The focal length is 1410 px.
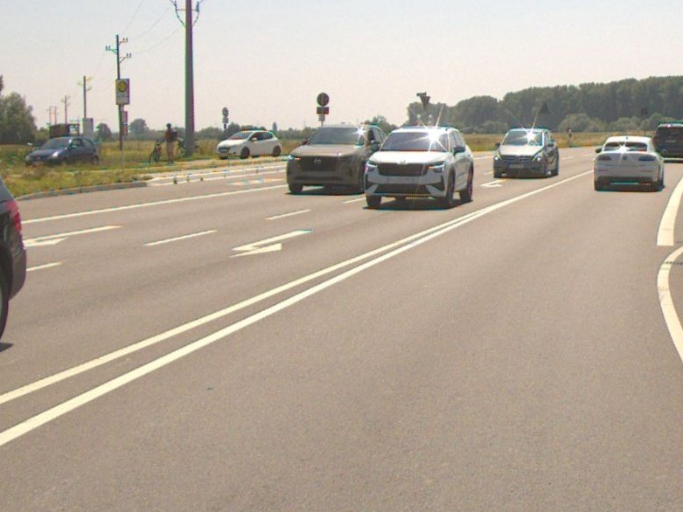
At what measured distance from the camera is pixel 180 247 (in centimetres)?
2013

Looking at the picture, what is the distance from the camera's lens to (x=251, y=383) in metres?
9.20

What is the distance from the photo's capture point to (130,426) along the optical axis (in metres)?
8.01

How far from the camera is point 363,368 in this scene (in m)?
9.82

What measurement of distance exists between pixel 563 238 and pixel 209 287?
8.33 m

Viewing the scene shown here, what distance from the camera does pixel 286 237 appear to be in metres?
22.1

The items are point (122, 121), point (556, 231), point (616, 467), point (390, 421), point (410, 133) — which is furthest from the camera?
point (122, 121)

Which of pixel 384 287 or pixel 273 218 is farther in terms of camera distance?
pixel 273 218

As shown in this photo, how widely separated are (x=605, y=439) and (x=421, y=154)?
76.7 ft

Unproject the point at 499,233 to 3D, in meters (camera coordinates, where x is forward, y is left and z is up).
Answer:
(22.85, -2.56, 0.34)

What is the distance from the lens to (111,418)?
26.6 feet

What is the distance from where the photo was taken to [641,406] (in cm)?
824

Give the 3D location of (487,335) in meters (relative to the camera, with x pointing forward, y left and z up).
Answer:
(11.21, -1.15, -0.60)

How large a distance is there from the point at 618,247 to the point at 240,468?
44.1 feet

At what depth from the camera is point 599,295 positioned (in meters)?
14.0

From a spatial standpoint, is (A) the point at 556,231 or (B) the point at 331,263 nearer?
(B) the point at 331,263

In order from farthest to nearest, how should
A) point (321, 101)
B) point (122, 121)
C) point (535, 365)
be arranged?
point (321, 101) > point (122, 121) > point (535, 365)

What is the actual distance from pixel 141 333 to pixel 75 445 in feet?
13.9

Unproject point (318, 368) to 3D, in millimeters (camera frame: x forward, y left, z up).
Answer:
(9775, 145, -720)

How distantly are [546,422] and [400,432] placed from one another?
86 centimetres

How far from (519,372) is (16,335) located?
3845 millimetres

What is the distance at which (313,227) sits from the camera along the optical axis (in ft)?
79.2
